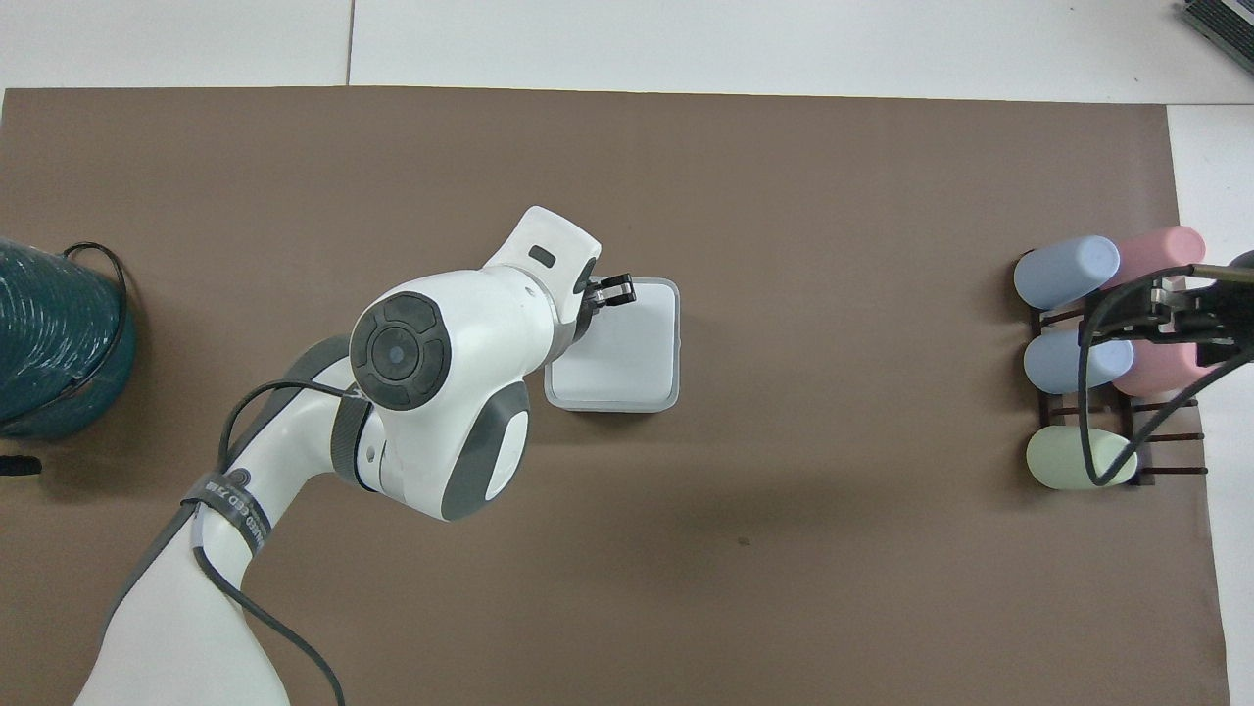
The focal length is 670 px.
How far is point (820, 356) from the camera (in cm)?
88.5
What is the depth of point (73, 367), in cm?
77.4
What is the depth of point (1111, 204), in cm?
90.9
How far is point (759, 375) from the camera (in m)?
0.883
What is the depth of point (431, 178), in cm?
90.6
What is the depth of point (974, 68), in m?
0.947
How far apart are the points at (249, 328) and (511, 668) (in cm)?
55.1
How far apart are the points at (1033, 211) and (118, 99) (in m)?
1.267
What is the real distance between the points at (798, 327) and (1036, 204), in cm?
36.9
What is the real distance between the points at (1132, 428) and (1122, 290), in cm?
51.8
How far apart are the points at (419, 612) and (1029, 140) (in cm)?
102.4
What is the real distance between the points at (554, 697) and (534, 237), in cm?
59.0
